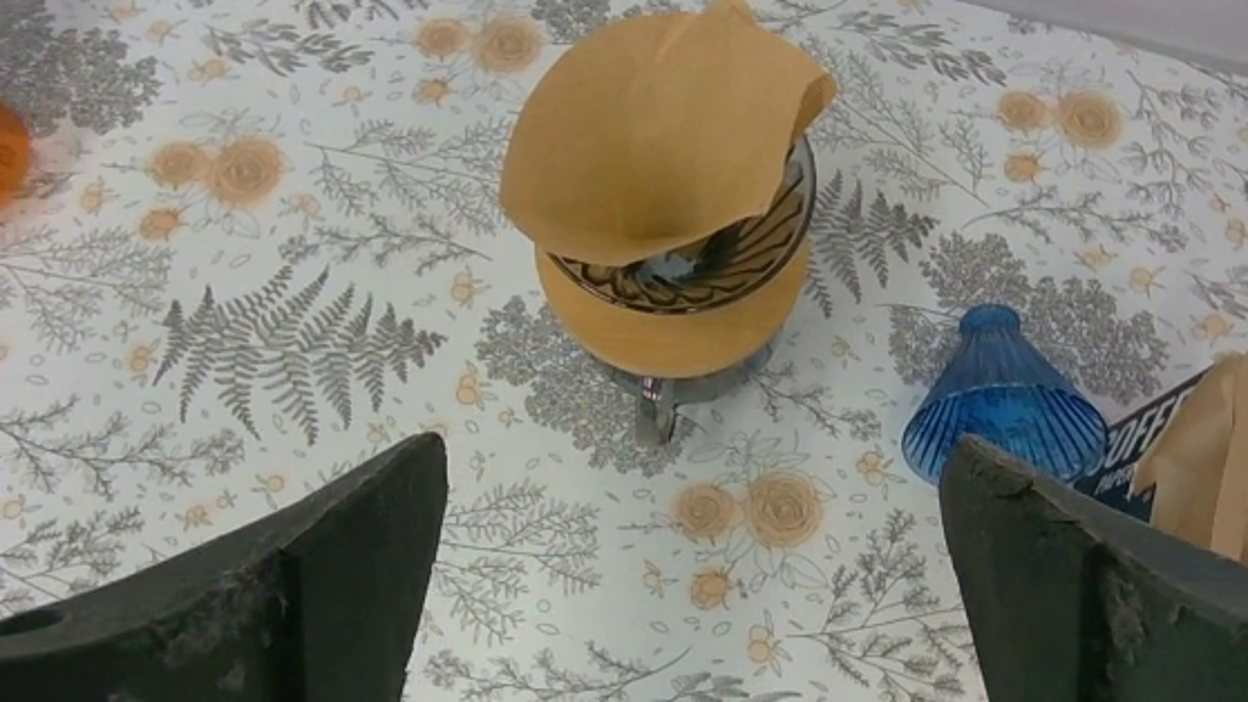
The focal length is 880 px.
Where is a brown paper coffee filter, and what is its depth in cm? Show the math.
Pixel: (654, 137)
Opposite edges: (559, 255), (755, 25)
Apparent size = sqrt((755 - 559)^2 + (255 - 25)^2) = 302 px
Actual size ≈ 11.2 cm
Distance = focal length * actual size / apparent size = 880 * 11.2 / 302 = 32.6 cm
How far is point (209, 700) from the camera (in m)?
0.078
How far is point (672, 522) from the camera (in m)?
0.454
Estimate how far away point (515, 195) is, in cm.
30.9
